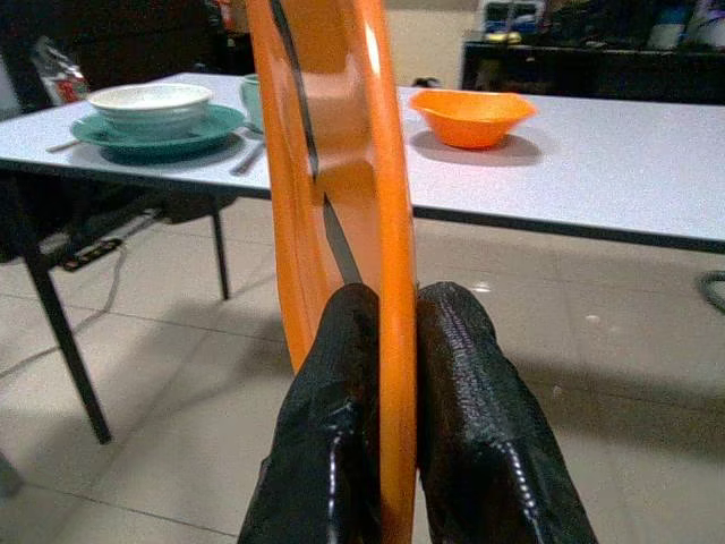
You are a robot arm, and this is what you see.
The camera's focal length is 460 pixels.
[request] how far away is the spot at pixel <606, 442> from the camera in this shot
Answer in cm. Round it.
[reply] It's about 101 cm away.
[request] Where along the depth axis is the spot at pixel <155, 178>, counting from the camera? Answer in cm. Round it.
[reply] Roughly 53 cm from the viewpoint.
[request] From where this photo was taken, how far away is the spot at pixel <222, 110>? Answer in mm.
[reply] The spot at pixel <222, 110> sits about 678 mm away.
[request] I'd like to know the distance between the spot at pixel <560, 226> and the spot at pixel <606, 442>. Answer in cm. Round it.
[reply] I get 78 cm.
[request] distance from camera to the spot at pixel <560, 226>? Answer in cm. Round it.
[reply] Somewhere near 46 cm.
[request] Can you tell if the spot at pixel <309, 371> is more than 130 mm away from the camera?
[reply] No.
